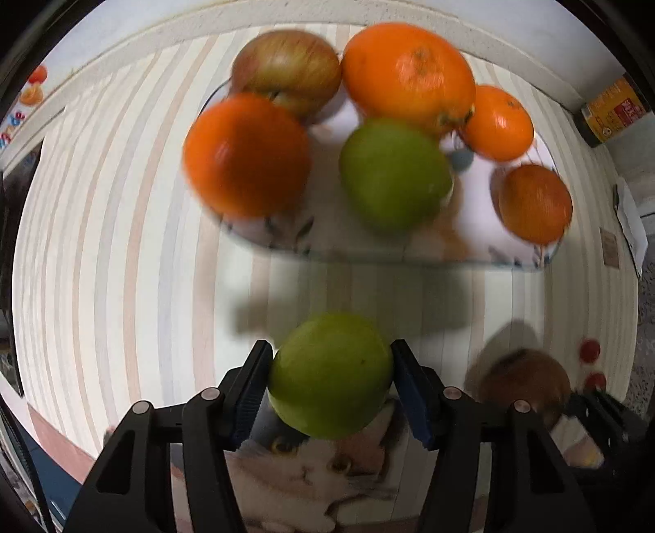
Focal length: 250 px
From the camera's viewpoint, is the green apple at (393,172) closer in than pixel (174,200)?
Yep.
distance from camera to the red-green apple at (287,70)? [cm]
8.6 cm.
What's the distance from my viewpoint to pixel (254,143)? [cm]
8.3 cm.
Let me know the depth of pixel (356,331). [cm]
9.6 cm.
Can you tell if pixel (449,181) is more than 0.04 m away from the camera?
Yep.
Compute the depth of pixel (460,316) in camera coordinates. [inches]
5.6 in.
